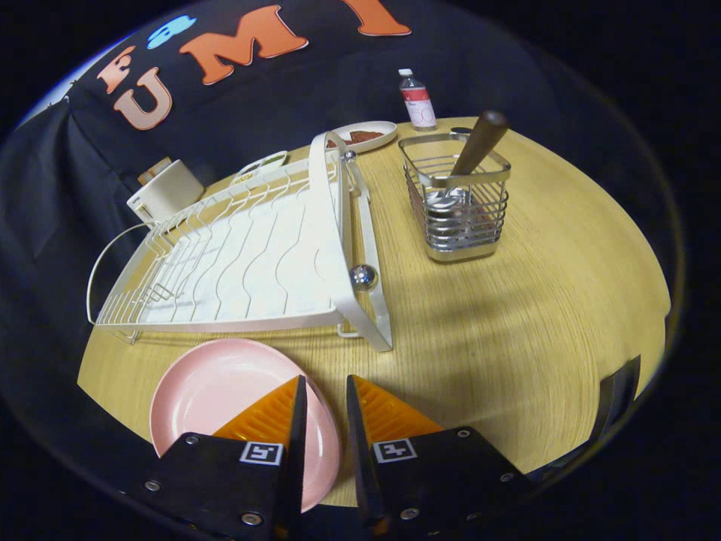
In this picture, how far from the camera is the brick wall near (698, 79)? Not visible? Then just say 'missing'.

missing

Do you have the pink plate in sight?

Yes.

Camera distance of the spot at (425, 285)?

Roughly 20 centimeters.

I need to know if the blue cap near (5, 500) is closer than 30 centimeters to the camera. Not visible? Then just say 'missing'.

missing

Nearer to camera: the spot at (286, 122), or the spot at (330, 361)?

The spot at (330, 361).

